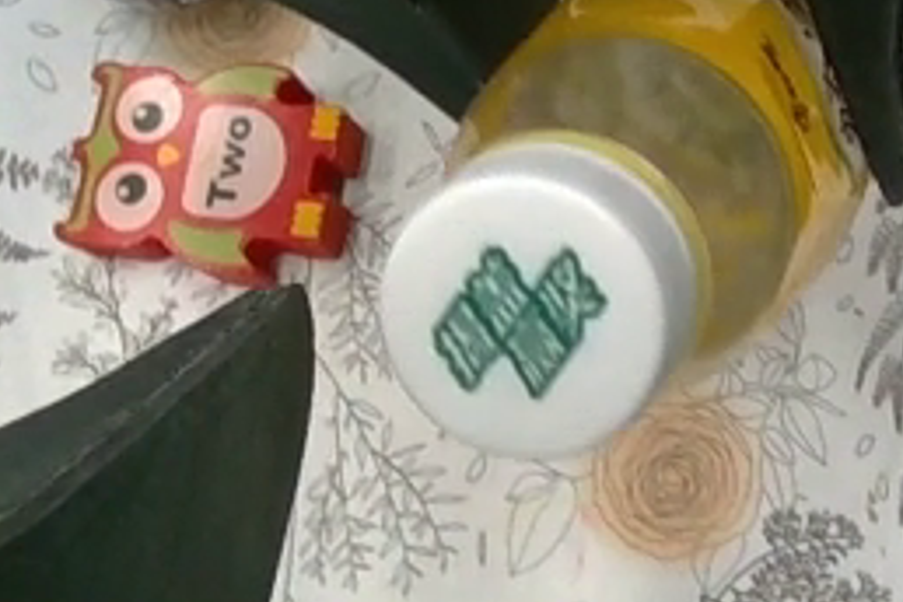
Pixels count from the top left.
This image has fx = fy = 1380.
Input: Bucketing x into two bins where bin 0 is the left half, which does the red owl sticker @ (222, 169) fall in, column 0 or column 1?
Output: column 0
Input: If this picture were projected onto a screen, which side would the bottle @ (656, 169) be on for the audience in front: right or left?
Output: right
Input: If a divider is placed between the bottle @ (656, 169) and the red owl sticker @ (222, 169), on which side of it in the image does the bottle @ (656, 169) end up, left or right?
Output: right
